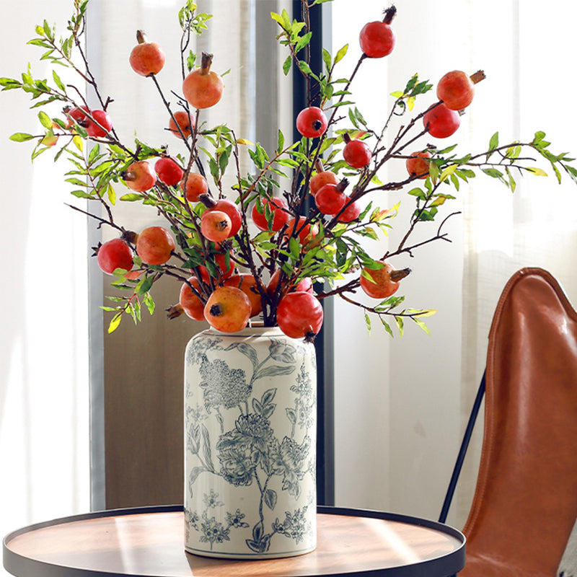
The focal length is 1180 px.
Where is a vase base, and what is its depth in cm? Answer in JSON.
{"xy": [249, 555], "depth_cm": 157.3}
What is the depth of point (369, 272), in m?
1.59
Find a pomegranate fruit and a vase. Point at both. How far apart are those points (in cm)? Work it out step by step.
Pomegranate fruit: pixel (203, 85), depth ≈ 147.7 cm
Vase: pixel (251, 443), depth ≈ 156.0 cm
Difference in the image plane ≈ 46.2 cm
Depth difference = 156.0 - 147.7 = 8.3 cm
Straight-line distance = √(difference in the image plane² + depth difference²) = √(46.2² + 8.3²) = 46.9 cm
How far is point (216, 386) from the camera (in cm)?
156.9
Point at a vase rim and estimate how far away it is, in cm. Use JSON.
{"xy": [248, 332], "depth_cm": 159.9}
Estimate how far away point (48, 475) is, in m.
2.07
